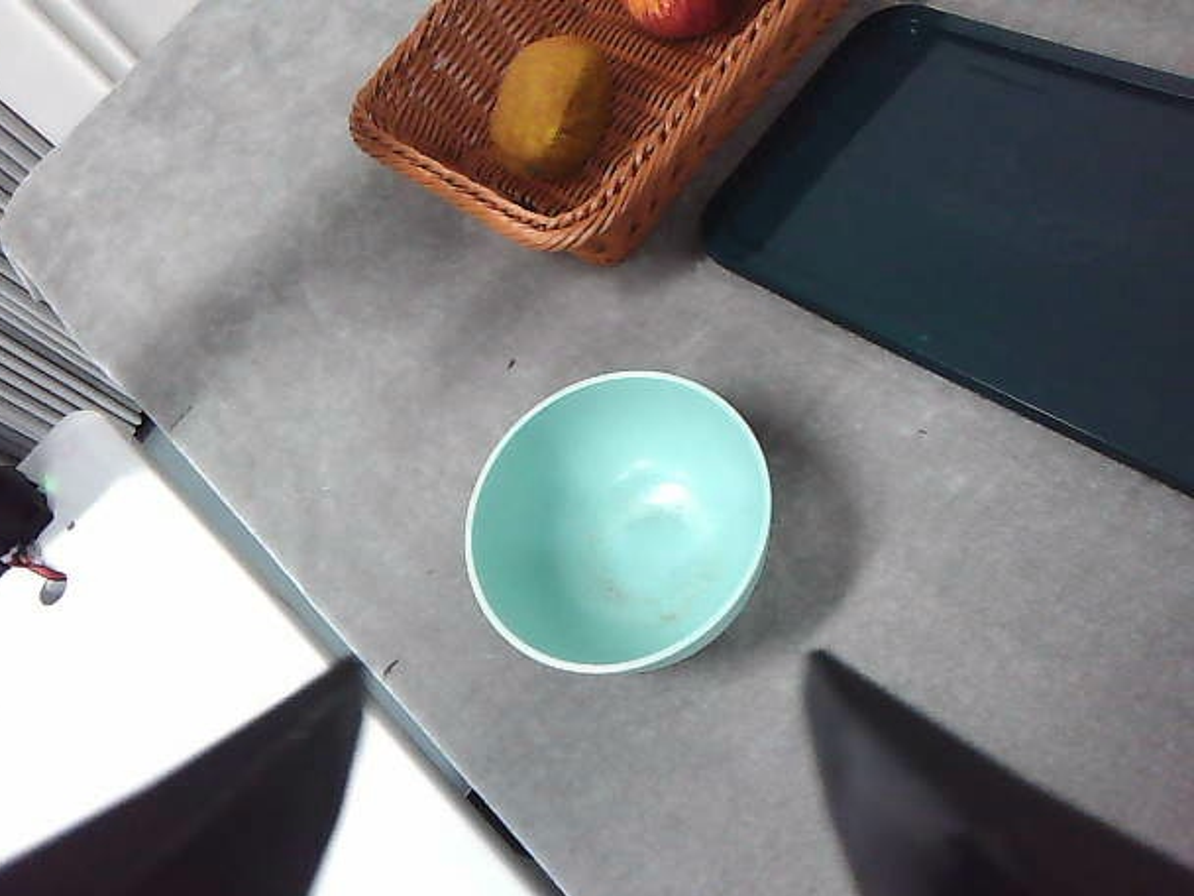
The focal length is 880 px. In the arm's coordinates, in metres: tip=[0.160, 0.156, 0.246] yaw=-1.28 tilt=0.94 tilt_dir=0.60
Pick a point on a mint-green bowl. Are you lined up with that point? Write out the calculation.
Mint-green bowl: at (619, 519)
Spot straight below the gripper: (833, 853)
Gap right in the picture: about -0.070 m
Gap up in the picture: about 0.133 m
Picture right, in the arm's axes = (cos(yaw), sin(yaw)) = (cos(-1.28), sin(-1.28)) = (0.287, -0.958)
Picture up, in the arm's axes = (-sin(yaw), cos(yaw)) = (0.958, 0.287)
Move = gap right * picture right + gap up * picture up = -0.070 * (0.287, -0.958) + 0.133 * (0.958, 0.287) = (0.107, 0.105) m
New position = tip + move = (0.160, 0.156) + (0.107, 0.105) = (0.267, 0.261) m
Distance to move = sqrt(0.107^2 + 0.105^2) = 0.150 m
Lined up (within 0.02 m)? 0.150 >= 0.02, so no
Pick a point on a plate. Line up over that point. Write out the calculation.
Plate: at (978, 217)
Spot straight below the gripper: (833, 853)
Gap right in the picture: about 0.096 m
Gap up in the picture: about 0.246 m
Picture right, in the arm's axes = (cos(yaw), sin(yaw)) = (cos(-1.28), sin(-1.28)) = (0.287, -0.958)
Picture up, in the arm's axes = (-sin(yaw), cos(yaw)) = (0.958, 0.287)
Move = gap right * picture right + gap up * picture up = 0.096 * (0.287, -0.958) + 0.246 * (0.958, 0.287) = (0.263, -0.021) m
New position = tip + move = (0.160, 0.156) + (0.263, -0.021) = (0.423, 0.135) m
Distance to move = sqrt(0.263^2 + (-0.021)^2) = 0.264 m
Already lined up (within 0.02 m)? 0.264 >= 0.02, so no
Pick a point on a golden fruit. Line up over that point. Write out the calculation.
Golden fruit: at (554, 103)
Spot straight below the gripper: (833, 853)
Gap right in the picture: about -0.078 m
Gap up in the picture: about 0.335 m
Picture right, in the arm's axes = (cos(yaw), sin(yaw)) = (cos(-1.28), sin(-1.28)) = (0.287, -0.958)
Picture up, in the arm's axes = (-sin(yaw), cos(yaw)) = (0.958, 0.287)
Move = gap right * picture right + gap up * picture up = -0.078 * (0.287, -0.958) + 0.335 * (0.958, 0.287) = (0.299, 0.171) m
New position = tip + move = (0.160, 0.156) + (0.299, 0.171) = (0.459, 0.327) m
Distance to move = sqrt(0.299^2 + 0.171^2) = 0.344 m
Already lined up (within 0.02 m)? 0.344 >= 0.02, so no
